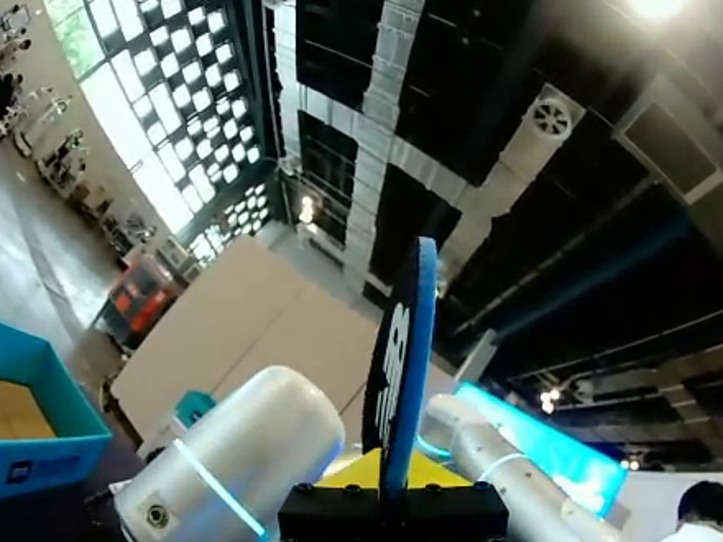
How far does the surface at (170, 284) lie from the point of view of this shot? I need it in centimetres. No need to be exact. 362 cm
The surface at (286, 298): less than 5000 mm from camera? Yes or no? yes
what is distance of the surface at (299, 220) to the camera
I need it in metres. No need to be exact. 9.91 m
